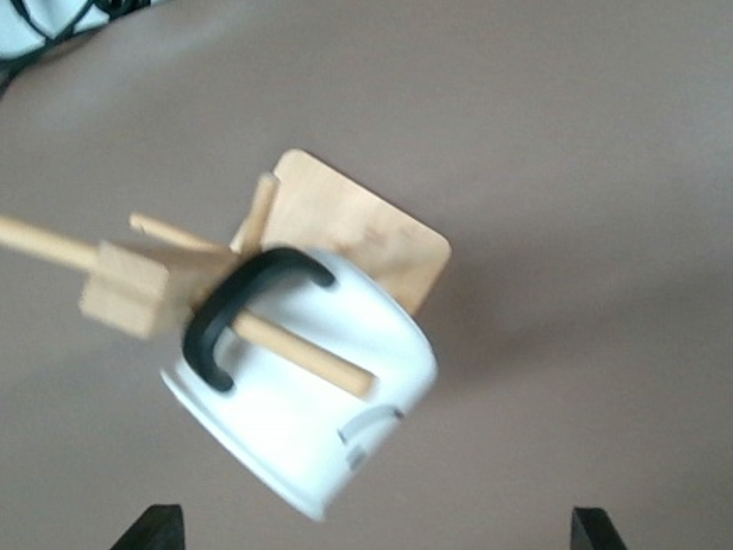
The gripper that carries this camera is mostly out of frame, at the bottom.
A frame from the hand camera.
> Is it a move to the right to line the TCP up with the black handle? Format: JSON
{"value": false}
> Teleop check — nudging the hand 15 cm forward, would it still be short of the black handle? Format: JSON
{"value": false}
